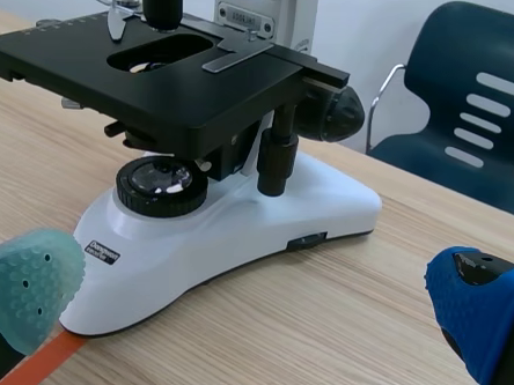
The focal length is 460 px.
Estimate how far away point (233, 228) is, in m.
0.348
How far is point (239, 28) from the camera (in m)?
0.326
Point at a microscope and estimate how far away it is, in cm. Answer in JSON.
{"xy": [214, 100], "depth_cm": 22.7}
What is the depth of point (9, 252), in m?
0.090
